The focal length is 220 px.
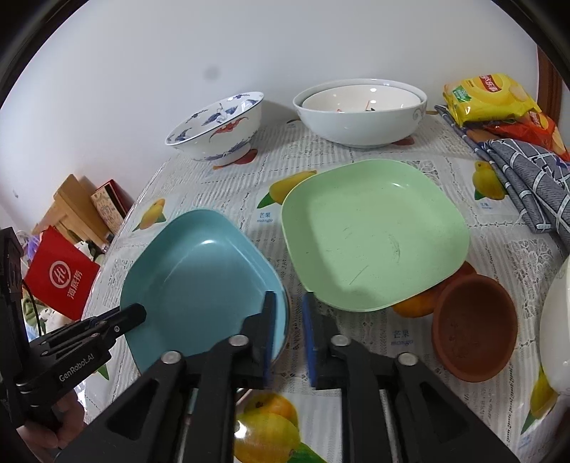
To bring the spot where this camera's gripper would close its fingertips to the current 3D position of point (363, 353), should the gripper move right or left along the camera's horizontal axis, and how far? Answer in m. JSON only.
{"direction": "right", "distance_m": 0.025}

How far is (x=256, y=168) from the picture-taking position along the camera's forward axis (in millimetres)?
299

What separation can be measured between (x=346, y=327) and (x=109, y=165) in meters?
0.772

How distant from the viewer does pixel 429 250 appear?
0.159 meters

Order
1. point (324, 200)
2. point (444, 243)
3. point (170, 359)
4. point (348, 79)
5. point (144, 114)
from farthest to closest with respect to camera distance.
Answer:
point (144, 114), point (348, 79), point (324, 200), point (444, 243), point (170, 359)

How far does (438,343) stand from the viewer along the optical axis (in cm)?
9.4

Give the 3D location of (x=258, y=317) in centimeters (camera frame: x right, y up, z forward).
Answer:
(-1.4, -3.4, 9.7)

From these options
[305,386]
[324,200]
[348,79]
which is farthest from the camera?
[348,79]

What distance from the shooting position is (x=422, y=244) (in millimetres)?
164

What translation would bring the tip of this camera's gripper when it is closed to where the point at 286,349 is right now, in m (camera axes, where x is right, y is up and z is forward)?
(-0.003, -0.041, 0.018)

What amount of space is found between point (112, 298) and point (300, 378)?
0.273 metres

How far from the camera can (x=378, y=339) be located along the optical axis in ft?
0.438

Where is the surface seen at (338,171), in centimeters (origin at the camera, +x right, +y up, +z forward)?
(4.8, 7.1, 20.6)

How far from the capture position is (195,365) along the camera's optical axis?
0.066 metres

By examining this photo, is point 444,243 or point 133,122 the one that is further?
point 133,122

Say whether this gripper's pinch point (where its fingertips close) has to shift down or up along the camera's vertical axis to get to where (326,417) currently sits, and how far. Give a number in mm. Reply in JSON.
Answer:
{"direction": "down", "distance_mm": 78}

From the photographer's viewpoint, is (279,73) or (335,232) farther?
(279,73)

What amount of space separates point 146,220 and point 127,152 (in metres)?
0.352

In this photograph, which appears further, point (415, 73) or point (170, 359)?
point (415, 73)

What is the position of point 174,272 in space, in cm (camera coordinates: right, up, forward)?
(-10.6, -2.7, 18.1)

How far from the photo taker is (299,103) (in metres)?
0.281

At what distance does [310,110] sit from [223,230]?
0.577 feet

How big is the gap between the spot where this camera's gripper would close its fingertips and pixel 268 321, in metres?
0.038

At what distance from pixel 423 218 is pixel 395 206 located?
0.101ft

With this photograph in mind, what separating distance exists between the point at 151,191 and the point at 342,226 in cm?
38.1

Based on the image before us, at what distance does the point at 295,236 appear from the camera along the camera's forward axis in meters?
0.187

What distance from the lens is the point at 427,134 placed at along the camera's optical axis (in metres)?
0.262
